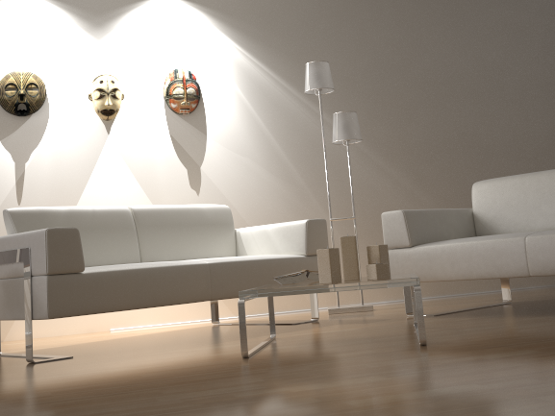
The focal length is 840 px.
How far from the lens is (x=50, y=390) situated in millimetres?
2812

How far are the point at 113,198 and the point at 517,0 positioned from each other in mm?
3679

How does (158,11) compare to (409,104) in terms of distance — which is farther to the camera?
(409,104)

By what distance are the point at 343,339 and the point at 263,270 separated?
3.07 feet

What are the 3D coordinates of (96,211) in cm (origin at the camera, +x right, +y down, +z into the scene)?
(-99, 2, 467)

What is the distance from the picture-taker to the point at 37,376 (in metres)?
3.28

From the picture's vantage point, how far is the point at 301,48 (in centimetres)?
622

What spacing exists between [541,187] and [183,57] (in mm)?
2659

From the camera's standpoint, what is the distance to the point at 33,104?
556 centimetres

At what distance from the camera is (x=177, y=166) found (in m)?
5.86

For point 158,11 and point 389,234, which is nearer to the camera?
point 389,234

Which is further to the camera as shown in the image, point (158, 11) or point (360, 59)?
point (360, 59)

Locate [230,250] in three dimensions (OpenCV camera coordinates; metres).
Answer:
(-0.29, 0.25, 5.19)

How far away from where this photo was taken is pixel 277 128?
20.0 feet

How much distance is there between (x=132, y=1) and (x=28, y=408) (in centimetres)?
398

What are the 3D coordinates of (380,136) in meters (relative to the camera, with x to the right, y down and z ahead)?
(0.78, -0.54, 6.34)

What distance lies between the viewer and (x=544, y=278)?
21.8 feet

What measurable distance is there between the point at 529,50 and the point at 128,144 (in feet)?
11.1

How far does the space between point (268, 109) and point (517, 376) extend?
13.3 ft

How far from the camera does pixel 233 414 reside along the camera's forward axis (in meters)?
2.07

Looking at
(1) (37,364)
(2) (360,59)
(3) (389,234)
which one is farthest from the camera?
(2) (360,59)

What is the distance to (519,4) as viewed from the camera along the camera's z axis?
683 centimetres

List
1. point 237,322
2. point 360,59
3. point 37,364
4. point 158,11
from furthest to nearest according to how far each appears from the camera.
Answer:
point 360,59 → point 158,11 → point 237,322 → point 37,364
